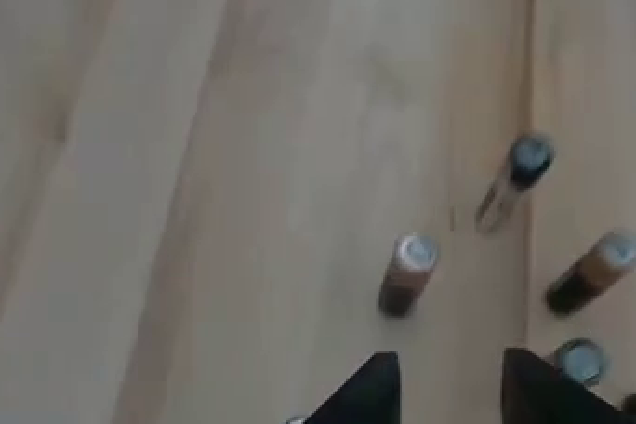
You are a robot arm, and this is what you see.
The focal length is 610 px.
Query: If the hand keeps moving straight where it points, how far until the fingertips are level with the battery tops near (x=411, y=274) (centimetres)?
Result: Roughly 7.2 centimetres
